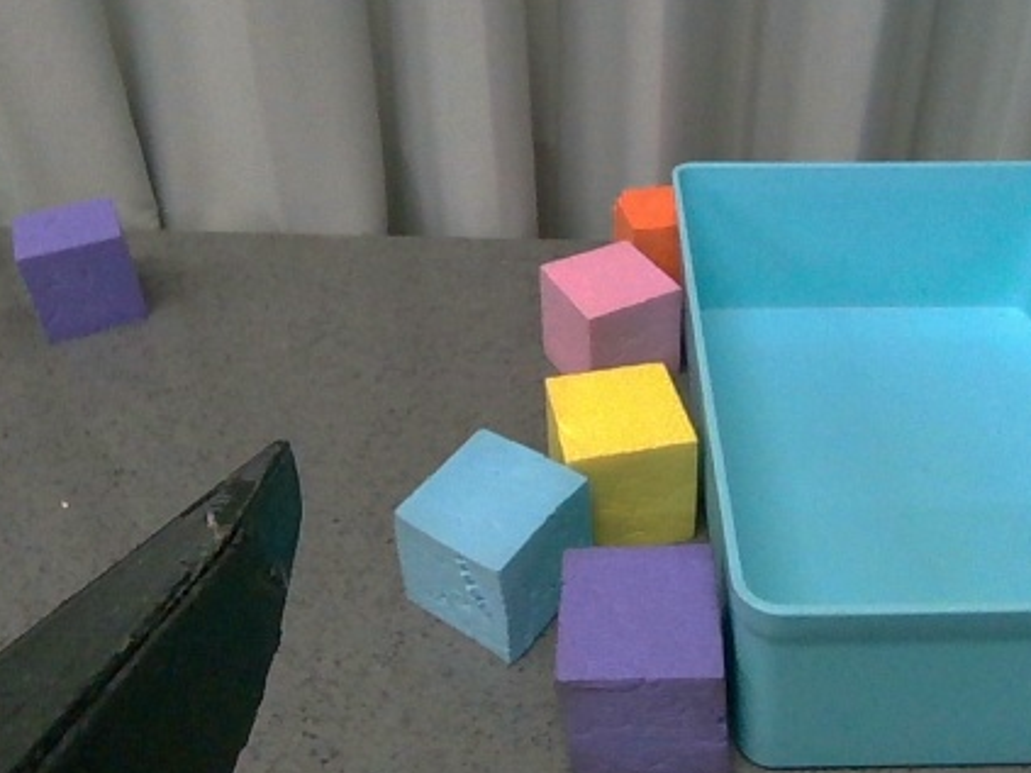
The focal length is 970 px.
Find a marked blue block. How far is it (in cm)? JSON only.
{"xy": [493, 537], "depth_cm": 39.2}
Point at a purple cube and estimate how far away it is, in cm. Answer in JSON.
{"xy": [639, 654], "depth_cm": 34.0}
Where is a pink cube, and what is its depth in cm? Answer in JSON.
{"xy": [610, 306], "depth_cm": 52.4}
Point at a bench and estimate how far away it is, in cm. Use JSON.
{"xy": [305, 386], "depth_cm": 56.6}
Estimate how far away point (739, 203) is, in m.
0.599
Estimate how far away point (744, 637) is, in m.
0.326
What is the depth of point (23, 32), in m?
0.641
